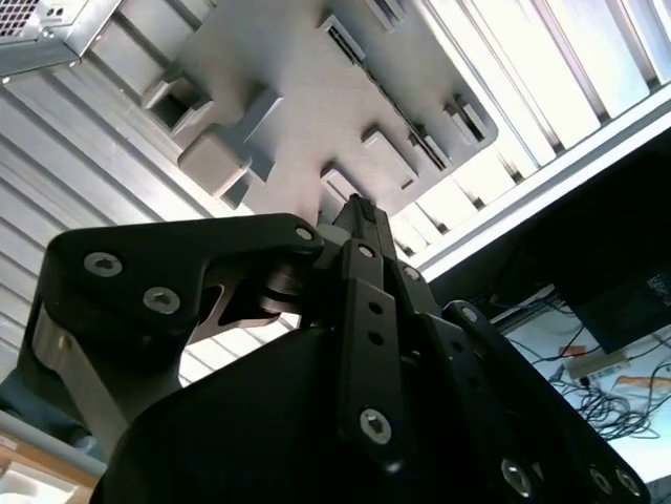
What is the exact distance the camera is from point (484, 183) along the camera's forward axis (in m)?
0.37

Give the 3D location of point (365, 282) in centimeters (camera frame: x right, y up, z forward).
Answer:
(0.8, -0.9, 10.4)

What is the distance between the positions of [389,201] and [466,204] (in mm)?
72

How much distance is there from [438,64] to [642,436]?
77.76 inches

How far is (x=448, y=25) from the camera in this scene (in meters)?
0.30

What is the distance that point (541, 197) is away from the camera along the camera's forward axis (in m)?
0.37

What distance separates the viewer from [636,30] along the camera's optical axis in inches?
11.87

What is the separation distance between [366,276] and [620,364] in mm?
1701

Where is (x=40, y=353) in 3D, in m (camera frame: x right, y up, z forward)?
(-0.060, -0.021, 0.084)

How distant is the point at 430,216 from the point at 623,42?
0.639ft

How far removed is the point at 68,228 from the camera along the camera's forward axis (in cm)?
40.8

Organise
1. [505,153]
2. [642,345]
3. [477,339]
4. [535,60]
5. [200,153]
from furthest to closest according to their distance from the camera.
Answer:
[642,345] > [505,153] > [535,60] > [200,153] > [477,339]

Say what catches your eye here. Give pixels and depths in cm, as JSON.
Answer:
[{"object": "ram", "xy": [404, 104], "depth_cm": 33.0}, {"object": "plate", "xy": [305, 96], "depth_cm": 33.0}]

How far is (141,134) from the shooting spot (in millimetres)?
356

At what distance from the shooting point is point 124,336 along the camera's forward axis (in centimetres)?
7.1

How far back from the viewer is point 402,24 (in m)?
0.30

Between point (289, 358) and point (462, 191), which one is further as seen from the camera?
point (462, 191)

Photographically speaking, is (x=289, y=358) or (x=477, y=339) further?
(x=477, y=339)
